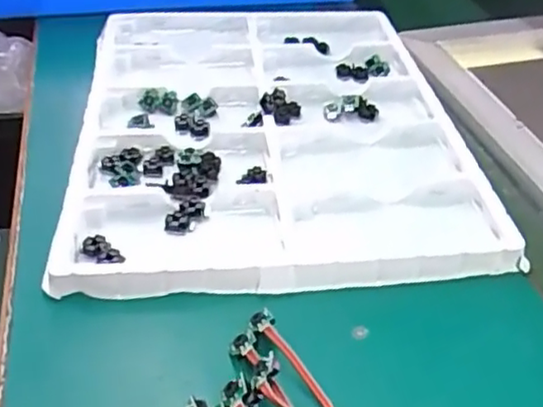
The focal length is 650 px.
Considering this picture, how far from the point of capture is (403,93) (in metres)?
0.549

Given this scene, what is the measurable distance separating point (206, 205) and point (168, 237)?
35mm

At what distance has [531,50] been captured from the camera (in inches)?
25.58

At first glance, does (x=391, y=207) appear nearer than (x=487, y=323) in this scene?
No

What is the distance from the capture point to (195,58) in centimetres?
59.2

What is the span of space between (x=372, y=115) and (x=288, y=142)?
8.8 cm

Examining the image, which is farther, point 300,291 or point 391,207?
point 391,207

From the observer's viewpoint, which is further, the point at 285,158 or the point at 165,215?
the point at 285,158

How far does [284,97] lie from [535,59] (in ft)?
0.917

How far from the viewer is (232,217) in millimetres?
437

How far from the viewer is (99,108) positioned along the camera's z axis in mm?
511

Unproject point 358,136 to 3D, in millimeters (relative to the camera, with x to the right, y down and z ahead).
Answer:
(70, -54, 518)

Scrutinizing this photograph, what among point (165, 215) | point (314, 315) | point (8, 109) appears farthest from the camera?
point (8, 109)

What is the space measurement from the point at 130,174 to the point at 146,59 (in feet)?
0.567

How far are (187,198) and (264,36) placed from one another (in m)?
0.284

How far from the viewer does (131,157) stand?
0.473m

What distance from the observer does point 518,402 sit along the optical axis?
335mm

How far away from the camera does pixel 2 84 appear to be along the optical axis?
937 mm

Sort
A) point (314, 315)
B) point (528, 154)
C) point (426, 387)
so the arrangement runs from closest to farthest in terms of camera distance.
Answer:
point (426, 387) → point (314, 315) → point (528, 154)

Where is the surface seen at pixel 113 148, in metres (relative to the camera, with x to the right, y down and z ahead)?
(-0.117, -0.041, 0.478)

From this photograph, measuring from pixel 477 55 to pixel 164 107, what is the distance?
32.6 centimetres

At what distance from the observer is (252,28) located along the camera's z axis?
25.70 inches

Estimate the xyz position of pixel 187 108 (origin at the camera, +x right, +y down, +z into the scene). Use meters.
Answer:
(-0.070, -0.079, 0.535)
